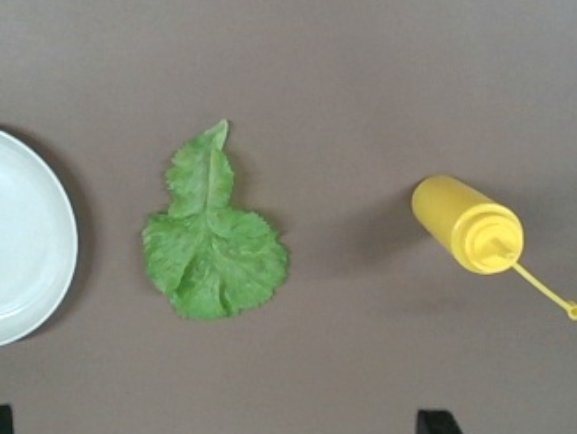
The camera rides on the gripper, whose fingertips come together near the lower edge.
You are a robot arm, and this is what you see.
The yellow squeeze bottle left of the gripper? (yes/no)
No.
Should the TCP slide left or right to align with the green lettuce leaf?
left
How far forward must the end effector still travel before its fingertips draw level with the yellow squeeze bottle, in cm? Roughly is fine. Just the number.
27
